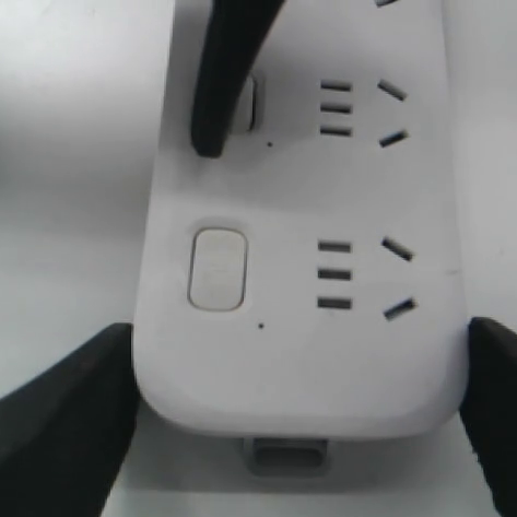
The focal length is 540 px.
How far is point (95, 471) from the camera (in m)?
0.099
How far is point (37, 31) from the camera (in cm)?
15.7
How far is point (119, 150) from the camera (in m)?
0.150
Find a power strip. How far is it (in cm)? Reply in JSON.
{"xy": [301, 303], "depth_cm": 11.3}
